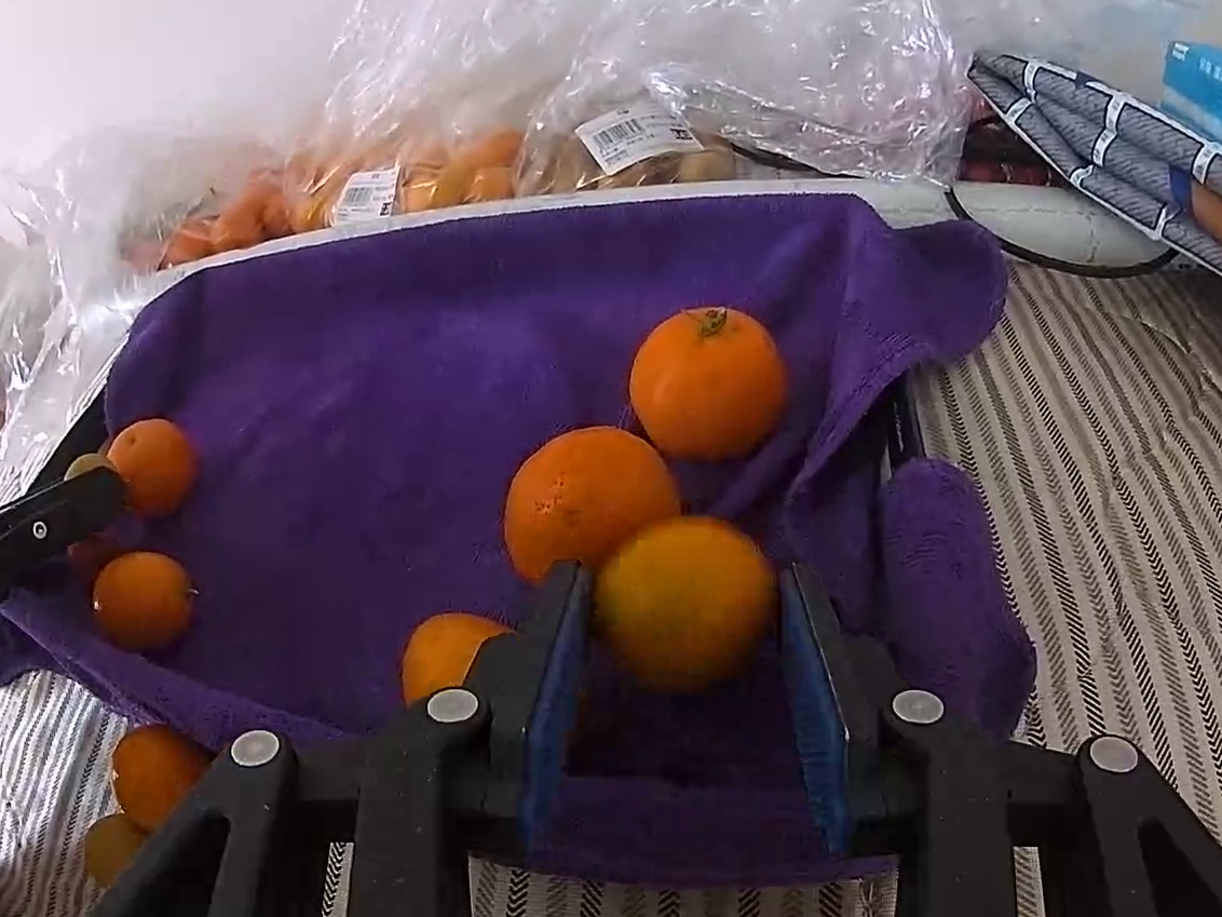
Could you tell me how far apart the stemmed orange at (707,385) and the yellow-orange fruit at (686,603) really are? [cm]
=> It's about 7.1 cm.
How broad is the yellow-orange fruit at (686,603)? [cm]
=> 3.2 cm, roughly.
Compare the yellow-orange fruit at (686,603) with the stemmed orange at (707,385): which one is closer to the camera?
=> The yellow-orange fruit is nearer the lens.
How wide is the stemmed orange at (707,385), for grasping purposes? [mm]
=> Around 42 mm, I'd say.
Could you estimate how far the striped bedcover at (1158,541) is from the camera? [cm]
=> Looks like 14.7 cm.
